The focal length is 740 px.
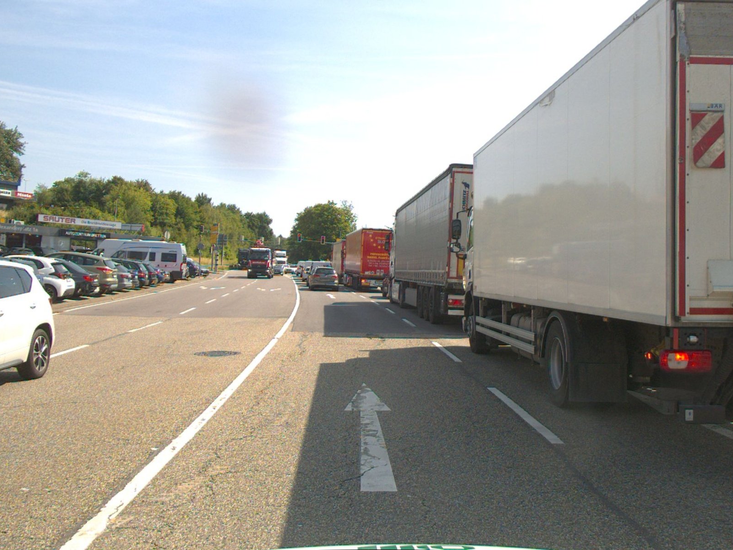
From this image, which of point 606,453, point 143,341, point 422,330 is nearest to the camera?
point 606,453

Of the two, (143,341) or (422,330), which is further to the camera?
(422,330)

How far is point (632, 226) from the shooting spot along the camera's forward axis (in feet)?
21.1

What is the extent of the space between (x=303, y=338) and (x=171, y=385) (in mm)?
6723

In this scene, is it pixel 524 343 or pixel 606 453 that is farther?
pixel 524 343

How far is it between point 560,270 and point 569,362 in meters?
1.01

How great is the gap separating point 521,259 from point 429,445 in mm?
4405

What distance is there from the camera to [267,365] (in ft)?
38.2

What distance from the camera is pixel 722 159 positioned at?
18.1 feet

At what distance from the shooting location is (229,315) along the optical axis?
923 inches

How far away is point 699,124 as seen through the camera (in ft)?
16.6

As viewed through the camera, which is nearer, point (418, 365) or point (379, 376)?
point (379, 376)

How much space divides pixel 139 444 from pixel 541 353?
5.48m

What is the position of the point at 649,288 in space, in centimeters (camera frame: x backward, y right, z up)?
(-611, 235, -11)

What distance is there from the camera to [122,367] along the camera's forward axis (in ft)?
37.0

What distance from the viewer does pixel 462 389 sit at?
383 inches

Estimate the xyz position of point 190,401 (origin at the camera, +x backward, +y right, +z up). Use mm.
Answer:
(-8499, -2011, -1380)

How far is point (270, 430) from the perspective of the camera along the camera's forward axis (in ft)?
23.1

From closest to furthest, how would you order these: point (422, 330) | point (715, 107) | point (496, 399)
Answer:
point (715, 107) < point (496, 399) < point (422, 330)

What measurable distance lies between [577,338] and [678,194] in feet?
9.65

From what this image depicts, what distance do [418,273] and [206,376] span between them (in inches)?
561

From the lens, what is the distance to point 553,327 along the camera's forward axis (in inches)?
351

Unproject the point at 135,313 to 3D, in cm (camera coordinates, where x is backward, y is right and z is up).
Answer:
(-2337, -726, -115)
